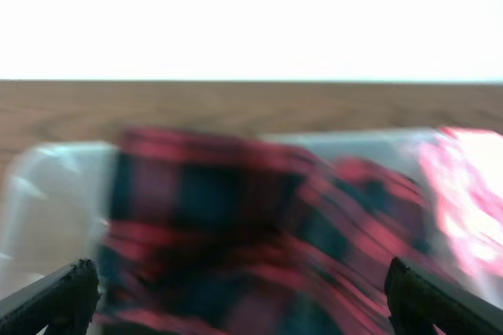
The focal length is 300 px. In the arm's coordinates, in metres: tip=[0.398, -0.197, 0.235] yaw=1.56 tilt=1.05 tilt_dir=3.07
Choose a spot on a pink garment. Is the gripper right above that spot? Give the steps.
Pink garment: pixel (477, 172)
Where the gripper would land: below the picture
Gap right in the picture ~ 0.345 m
Gap up in the picture ~ 0.196 m
Picture right, in the arm's axes = (cos(yaw), sin(yaw)) = (cos(1.56), sin(1.56)) = (0.011, 1.000)
Picture up, in the arm's axes = (-sin(yaw), cos(yaw)) = (-1.000, 0.011)
Move = gap right * picture right + gap up * picture up = 0.345 * (0.011, 1.000) + 0.196 * (-1.000, 0.011) = (-0.192, 0.347) m
New position = tip + move = (0.398, -0.197) + (-0.192, 0.347) = (0.206, 0.150) m
Length of the move = sqrt((-0.192)**2 + 0.347**2) = 0.397 m
Lined up (within 0.02 m)? 0.397 >= 0.02, so no
